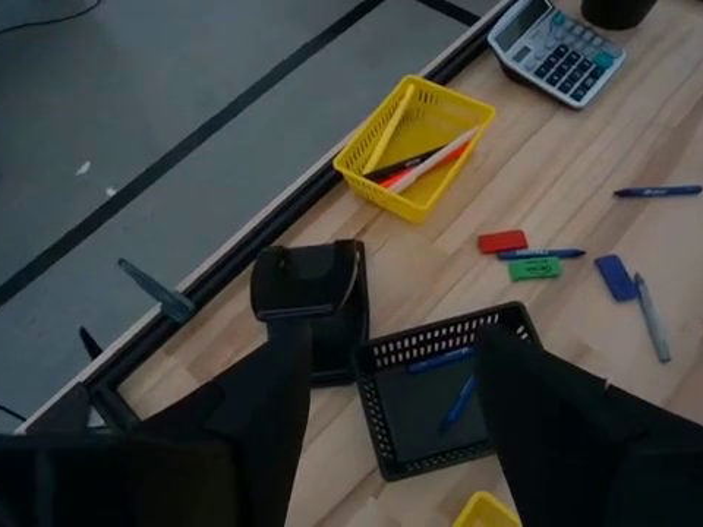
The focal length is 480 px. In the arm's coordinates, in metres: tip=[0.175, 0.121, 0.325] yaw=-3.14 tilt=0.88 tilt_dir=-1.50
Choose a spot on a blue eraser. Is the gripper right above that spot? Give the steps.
Blue eraser: pixel (620, 283)
Going straight down, the gripper lands at: (405, 491)
Error right in the image ≈ 0.216 m
Error up in the image ≈ 0.181 m
Image right, in the arm's axes = (cos(yaw), sin(yaw)) = (cos(-3.14), sin(-3.14)) = (-1.000, -0.002)
Image up, in the arm's axes = (-sin(yaw), cos(yaw)) = (0.002, -1.000)
Move = error right × image right + error up × image up = 0.216 × (-1.000, -0.002) + 0.181 × (0.002, -1.000) = (-0.216, -0.181) m
New position = tip + move = (0.175, 0.121) + (-0.216, -0.181) = (-0.041, -0.060) m
Length of the move = √((-0.216)² + (-0.181)²) = 0.282 m
Lined up (within 0.02 m)? 0.282 ≥ 0.02, so no
